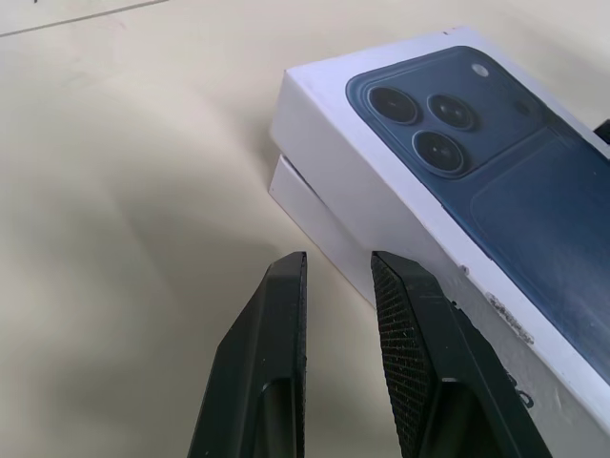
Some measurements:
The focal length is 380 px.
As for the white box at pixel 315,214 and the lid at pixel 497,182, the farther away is the white box.
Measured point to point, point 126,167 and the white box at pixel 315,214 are 70 millimeters apart.
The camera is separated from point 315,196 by 119 millimeters.
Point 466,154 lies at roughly 105 millimeters from the camera.
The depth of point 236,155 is 148 millimeters.
